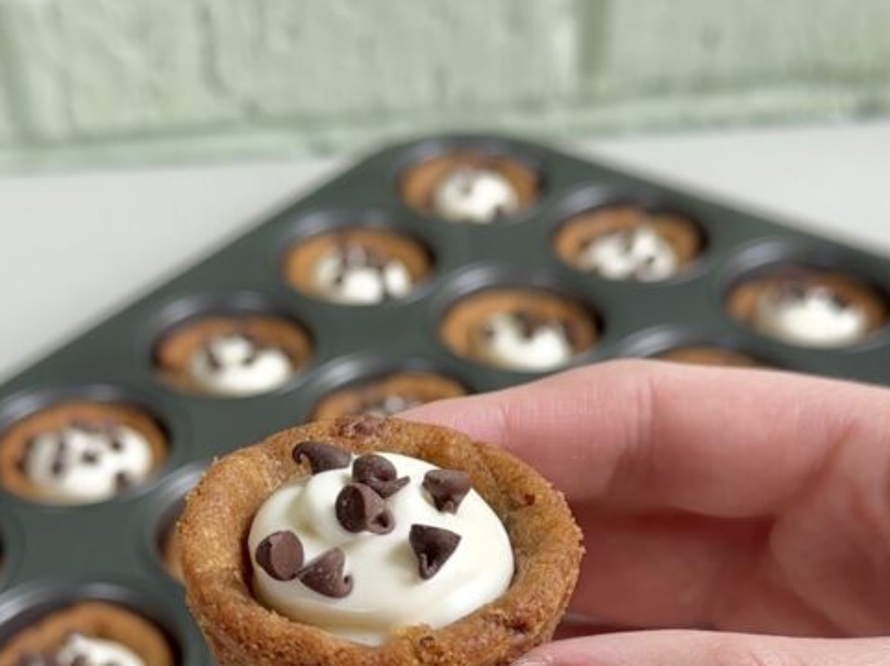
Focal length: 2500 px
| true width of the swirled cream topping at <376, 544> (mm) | 30 |
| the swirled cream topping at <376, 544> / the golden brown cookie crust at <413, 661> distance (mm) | 16 |
